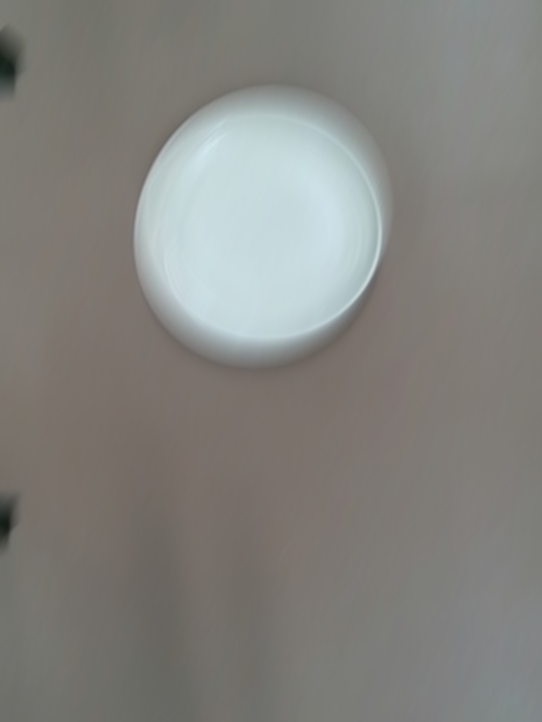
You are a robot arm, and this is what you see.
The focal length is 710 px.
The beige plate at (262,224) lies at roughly 567 mm from the camera.
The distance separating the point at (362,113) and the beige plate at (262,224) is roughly 118 mm.
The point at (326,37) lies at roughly 560 mm from the camera.
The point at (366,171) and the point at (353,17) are 131 mm apart.
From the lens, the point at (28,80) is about 609 mm away.
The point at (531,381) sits 538 mm from the camera.
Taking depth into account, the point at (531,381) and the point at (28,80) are 494 mm apart.
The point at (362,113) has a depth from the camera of 556 mm.
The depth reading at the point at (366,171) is 537 mm.
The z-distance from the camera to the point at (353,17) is 555 mm.
